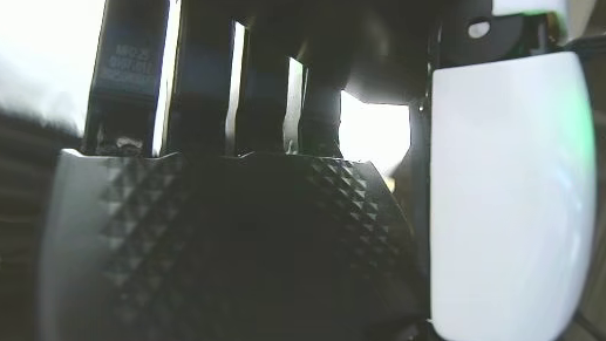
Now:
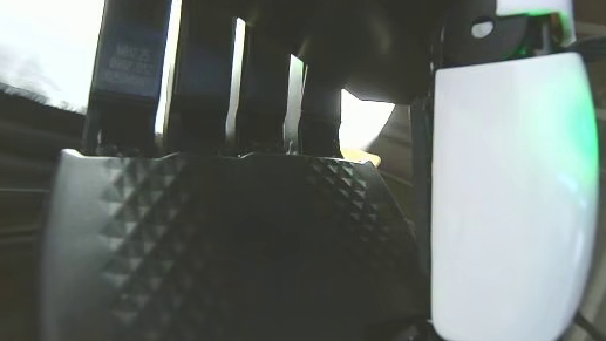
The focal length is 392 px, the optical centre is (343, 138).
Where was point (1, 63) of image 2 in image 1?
out of view
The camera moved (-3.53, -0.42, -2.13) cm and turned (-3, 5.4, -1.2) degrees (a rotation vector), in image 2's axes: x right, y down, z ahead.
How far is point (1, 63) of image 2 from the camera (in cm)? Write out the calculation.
In image 1: out of view, so can't triangulate
Estimated depth ≈ 29.4 cm
